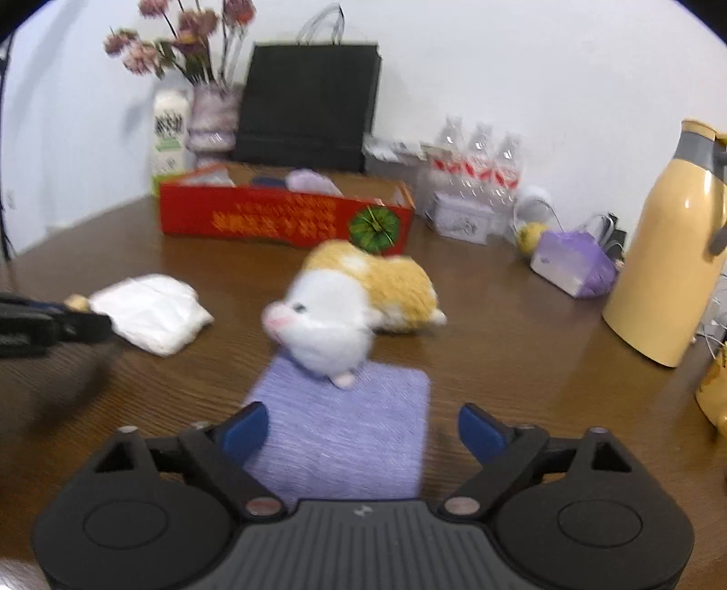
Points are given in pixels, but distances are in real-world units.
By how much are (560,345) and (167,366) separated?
0.341 meters

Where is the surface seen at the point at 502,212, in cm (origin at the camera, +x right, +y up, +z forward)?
(27.6, 23.1, 61.3)

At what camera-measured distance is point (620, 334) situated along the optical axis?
335mm

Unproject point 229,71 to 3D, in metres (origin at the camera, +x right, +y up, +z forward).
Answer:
(-0.309, 0.582, 0.557)

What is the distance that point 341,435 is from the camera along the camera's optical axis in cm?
16.8

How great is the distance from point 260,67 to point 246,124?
12.0 centimetres

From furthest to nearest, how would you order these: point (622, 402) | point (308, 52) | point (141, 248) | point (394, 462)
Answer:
point (308, 52), point (141, 248), point (622, 402), point (394, 462)

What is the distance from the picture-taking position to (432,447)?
6.93 inches

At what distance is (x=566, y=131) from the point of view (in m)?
0.533

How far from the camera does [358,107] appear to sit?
1.611ft

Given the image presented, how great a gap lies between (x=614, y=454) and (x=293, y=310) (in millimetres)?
168

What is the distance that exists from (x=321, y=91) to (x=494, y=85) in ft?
1.144

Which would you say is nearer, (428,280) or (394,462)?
(394,462)

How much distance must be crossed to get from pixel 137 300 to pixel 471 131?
25.72 inches

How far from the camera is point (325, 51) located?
1.469ft

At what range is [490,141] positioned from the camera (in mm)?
572

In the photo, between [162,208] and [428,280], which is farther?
[162,208]

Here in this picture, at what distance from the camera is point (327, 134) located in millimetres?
527

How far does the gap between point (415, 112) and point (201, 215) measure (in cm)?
47.4

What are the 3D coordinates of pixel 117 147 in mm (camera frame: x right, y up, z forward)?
(-709, 515, 669)

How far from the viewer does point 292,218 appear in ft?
1.228

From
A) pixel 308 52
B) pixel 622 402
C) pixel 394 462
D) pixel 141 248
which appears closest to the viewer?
pixel 394 462

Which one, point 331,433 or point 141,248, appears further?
point 141,248
